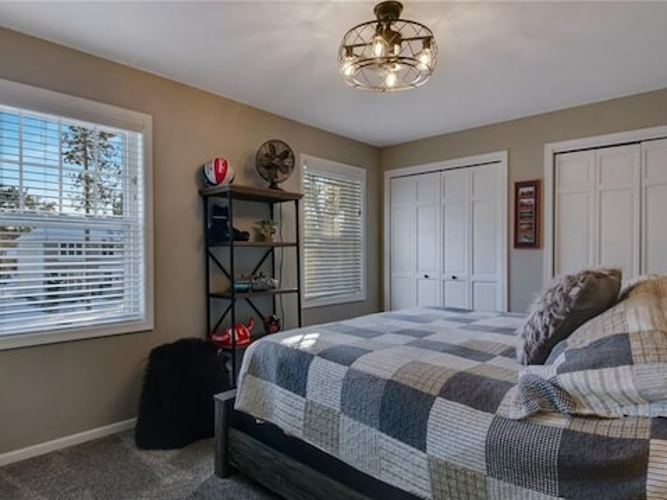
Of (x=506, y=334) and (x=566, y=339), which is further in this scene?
(x=506, y=334)

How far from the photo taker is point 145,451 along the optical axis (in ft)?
8.48

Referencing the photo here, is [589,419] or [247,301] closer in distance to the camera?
[589,419]

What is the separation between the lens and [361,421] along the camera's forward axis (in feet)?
5.48

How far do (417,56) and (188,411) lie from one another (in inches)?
97.1

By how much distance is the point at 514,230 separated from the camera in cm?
424

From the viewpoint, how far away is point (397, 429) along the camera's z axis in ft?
5.13

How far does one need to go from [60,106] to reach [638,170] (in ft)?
14.0

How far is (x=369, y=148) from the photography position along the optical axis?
5.12m

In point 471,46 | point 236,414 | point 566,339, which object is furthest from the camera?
point 471,46

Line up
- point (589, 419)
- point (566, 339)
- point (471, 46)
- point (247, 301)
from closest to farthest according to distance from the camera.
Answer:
1. point (589, 419)
2. point (566, 339)
3. point (471, 46)
4. point (247, 301)

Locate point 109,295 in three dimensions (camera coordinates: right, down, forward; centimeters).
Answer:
(-150, 31, 285)

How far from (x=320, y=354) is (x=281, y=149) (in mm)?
2308

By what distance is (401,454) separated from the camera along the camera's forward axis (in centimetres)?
154

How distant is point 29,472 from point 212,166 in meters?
2.21

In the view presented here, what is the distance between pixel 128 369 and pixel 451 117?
3450 millimetres

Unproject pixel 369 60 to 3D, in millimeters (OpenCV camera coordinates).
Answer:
(177, -951, 2227)

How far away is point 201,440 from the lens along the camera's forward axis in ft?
9.06

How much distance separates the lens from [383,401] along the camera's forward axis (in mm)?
1627

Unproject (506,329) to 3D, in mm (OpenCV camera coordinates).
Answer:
(949, 439, 2501)

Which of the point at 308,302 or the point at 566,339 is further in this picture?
the point at 308,302

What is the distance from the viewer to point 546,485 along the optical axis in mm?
1244

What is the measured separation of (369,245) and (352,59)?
3031 mm
